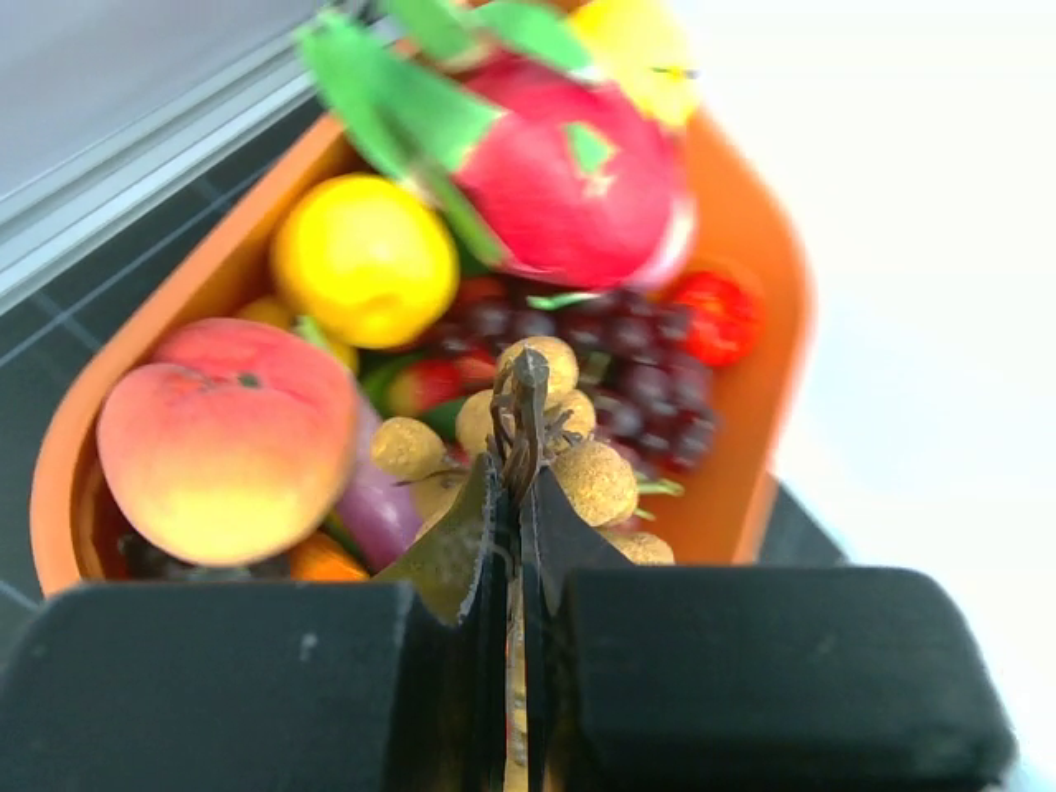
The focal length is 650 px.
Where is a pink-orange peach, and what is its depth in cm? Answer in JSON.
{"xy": [223, 438], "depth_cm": 18.3}
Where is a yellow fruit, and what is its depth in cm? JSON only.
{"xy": [363, 256], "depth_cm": 25.4}
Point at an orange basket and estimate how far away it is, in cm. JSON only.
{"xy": [763, 248], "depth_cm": 41.2}
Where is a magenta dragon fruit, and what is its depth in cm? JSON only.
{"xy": [570, 165], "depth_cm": 24.2}
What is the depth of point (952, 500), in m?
0.546
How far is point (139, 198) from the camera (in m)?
0.370
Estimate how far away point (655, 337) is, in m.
0.336
